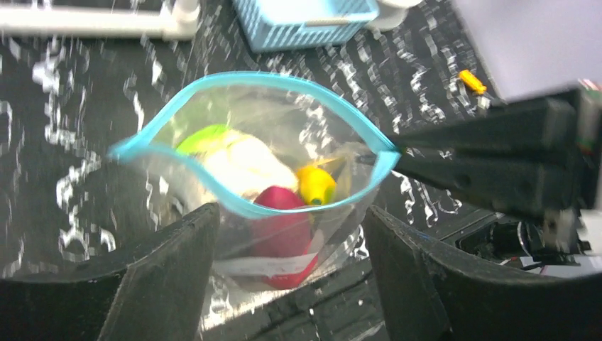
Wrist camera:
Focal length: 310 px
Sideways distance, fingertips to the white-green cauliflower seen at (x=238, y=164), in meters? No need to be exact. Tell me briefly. Maybe 0.05m to the left.
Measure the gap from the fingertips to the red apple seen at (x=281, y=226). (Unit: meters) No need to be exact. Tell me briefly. Roughly 0.07m.
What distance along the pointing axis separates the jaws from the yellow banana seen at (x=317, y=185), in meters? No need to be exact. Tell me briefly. Something like 0.08m.
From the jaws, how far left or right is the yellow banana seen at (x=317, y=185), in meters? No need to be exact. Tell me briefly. About 0.02m to the right, I think.
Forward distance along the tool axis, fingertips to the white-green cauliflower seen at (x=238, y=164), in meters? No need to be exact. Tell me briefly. Around 0.10m to go.
